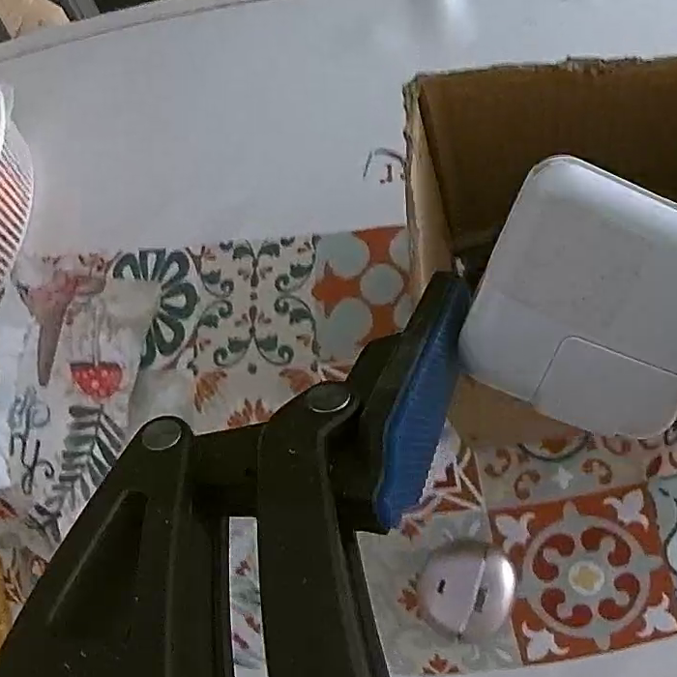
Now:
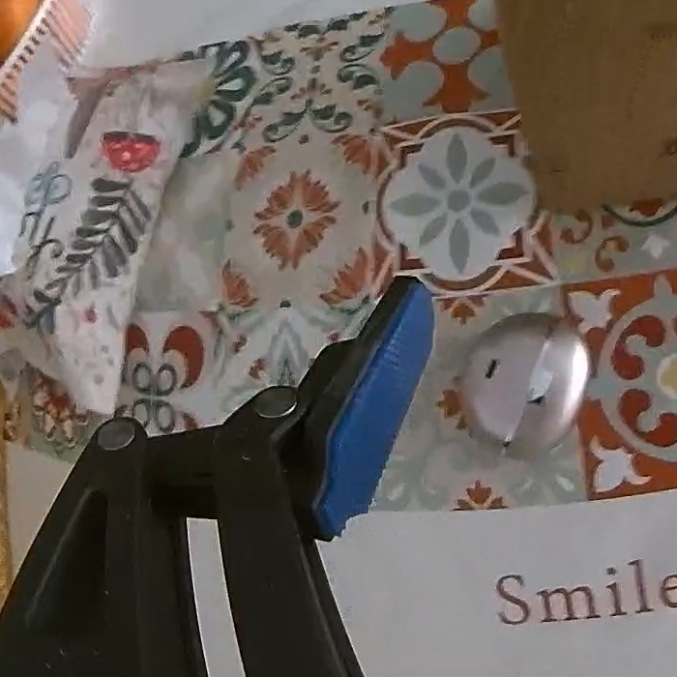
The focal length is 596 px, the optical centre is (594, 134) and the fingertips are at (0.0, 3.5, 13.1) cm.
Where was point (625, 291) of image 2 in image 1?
[539, 515]
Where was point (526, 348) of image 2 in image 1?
[467, 570]
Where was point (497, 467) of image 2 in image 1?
[451, 647]
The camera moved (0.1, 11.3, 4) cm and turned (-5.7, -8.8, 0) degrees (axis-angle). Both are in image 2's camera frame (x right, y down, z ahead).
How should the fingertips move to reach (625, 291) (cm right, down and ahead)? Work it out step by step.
In image 1: (539, 515)
Lens distortion: too large to triangulate
Depth ≈ 26.6 cm
Right of the camera ≈ 1.4 cm
Down from the camera ≈ 7.2 cm
From the fingertips = (right, down, depth) − fingertips = (1.4, 7.2, 26.6) − (0.0, 3.5, 13.1) = (1.4, 3.7, 13.5) cm
Would the fingertips close on that exact spot? no
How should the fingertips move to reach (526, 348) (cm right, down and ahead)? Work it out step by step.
In image 1: (467, 570)
Lens distortion: too large to triangulate
Depth ≈ 22.7 cm
Right of the camera ≈ -2.7 cm
Down from the camera ≈ 8.6 cm
From the fingertips = (right, down, depth) − fingertips = (-2.7, 8.6, 22.7) − (0.0, 3.5, 13.1) = (-2.7, 5.1, 9.6) cm
Would the fingertips close on that exact spot? no
